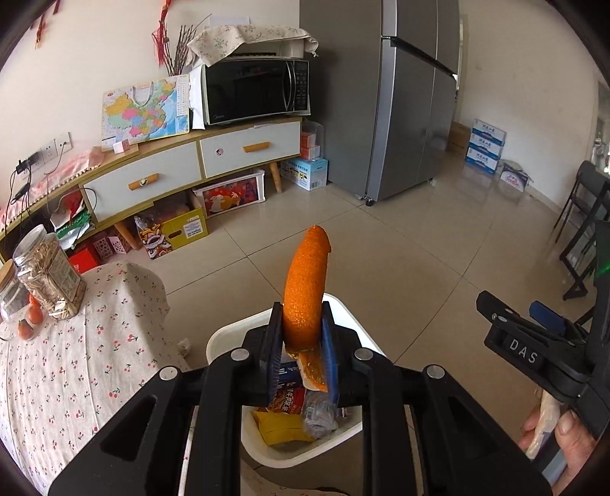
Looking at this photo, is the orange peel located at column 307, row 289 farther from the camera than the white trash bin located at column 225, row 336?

no

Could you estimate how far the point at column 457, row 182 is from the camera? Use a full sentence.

Relative to the camera, the point at column 457, row 182 sits at a depth of 58.7 inches.

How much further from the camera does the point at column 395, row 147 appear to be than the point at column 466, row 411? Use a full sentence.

Seen from the camera, the point at column 395, row 147 lies further off than the point at column 466, row 411 by about 34.7 inches.

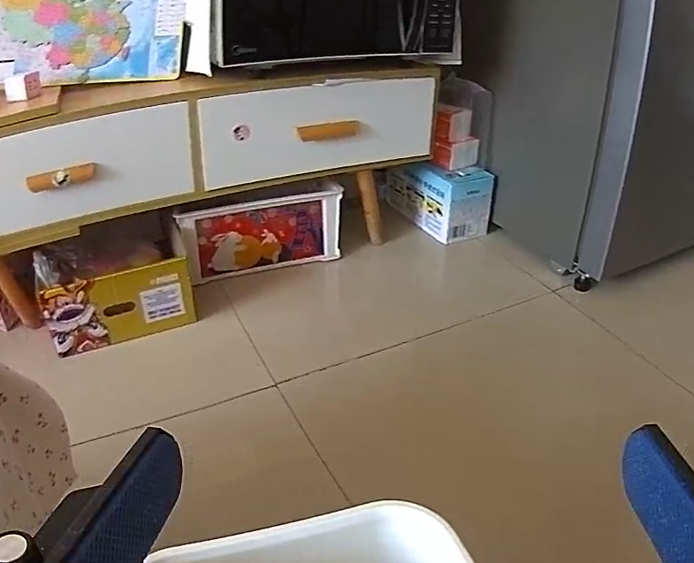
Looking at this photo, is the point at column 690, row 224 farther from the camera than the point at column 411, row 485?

yes

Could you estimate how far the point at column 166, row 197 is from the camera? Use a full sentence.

Relative to the camera, the point at column 166, row 197 sits at a depth of 36.0 inches.

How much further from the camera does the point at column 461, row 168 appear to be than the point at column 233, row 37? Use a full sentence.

Seen from the camera, the point at column 461, row 168 lies further off than the point at column 233, row 37 by about 16.0 inches.

